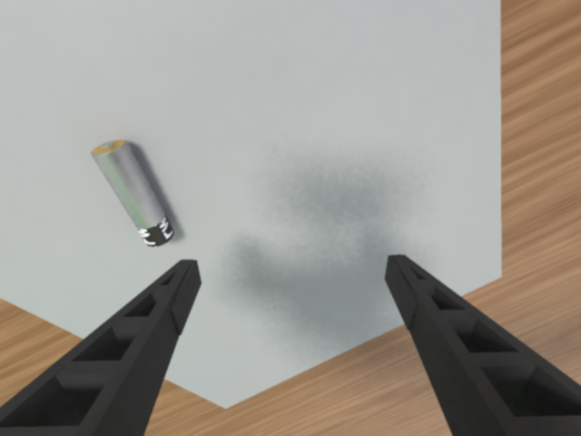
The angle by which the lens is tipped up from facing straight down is 38 deg.
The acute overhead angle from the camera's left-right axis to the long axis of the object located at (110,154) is 81 deg.
